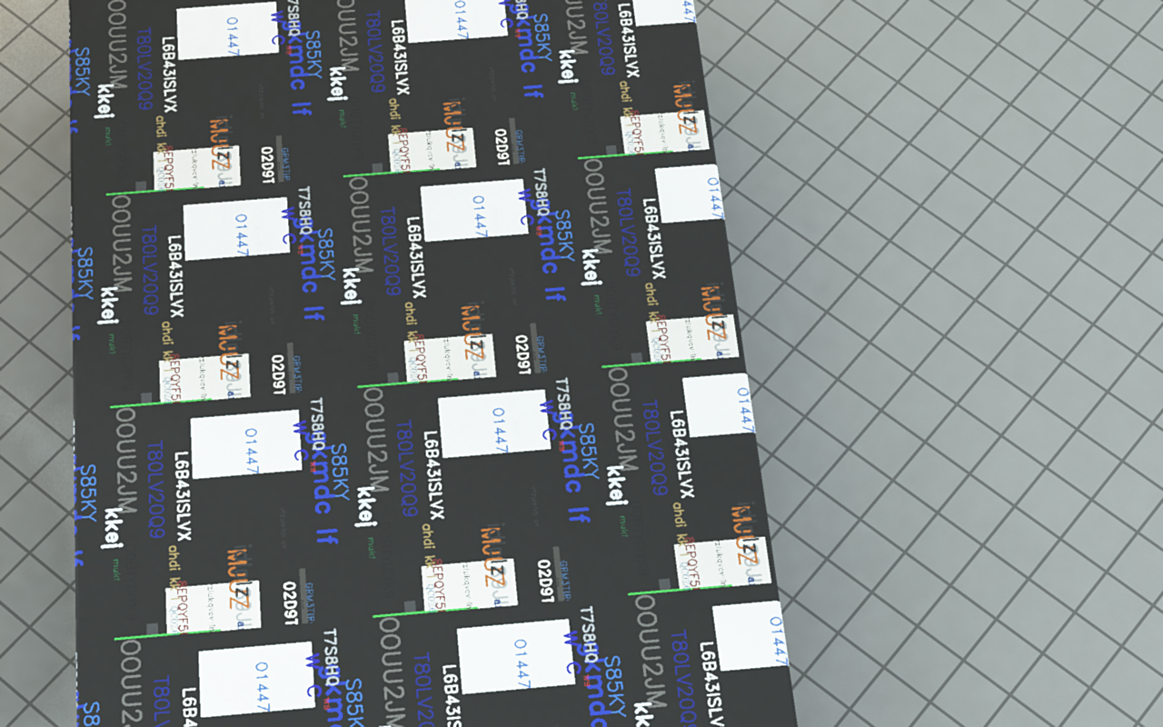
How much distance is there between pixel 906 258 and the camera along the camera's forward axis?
26.41 inches

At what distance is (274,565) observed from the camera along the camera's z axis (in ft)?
1.842

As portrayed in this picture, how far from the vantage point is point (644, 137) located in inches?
24.13

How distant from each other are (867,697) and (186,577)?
0.557 ft

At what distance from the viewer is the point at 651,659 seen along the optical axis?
0.553 m

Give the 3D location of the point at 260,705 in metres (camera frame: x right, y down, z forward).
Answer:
(-0.069, 0.074, 0.547)

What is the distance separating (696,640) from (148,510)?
126 millimetres

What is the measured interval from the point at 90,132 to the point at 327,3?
0.067m

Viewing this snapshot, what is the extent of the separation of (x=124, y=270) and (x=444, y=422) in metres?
0.085

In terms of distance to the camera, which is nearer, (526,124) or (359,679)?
(359,679)

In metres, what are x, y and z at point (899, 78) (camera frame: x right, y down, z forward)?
(0.087, -0.078, 0.696)

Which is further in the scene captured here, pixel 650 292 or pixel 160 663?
pixel 650 292

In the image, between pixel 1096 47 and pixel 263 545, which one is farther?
pixel 1096 47

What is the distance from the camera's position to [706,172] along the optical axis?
23.97 inches

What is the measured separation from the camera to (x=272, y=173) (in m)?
0.607

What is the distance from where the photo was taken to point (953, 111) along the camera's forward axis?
692mm

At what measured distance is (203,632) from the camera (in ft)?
1.817

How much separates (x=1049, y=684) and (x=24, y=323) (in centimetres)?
27.6

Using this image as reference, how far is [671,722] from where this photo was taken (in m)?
0.546

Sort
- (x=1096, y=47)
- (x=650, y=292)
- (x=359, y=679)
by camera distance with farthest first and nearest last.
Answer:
(x=1096, y=47)
(x=650, y=292)
(x=359, y=679)

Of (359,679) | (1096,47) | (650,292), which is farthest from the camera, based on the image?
(1096,47)

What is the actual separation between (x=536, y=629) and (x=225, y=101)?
156 mm

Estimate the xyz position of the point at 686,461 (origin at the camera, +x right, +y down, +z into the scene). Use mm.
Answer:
(24, 22, 574)
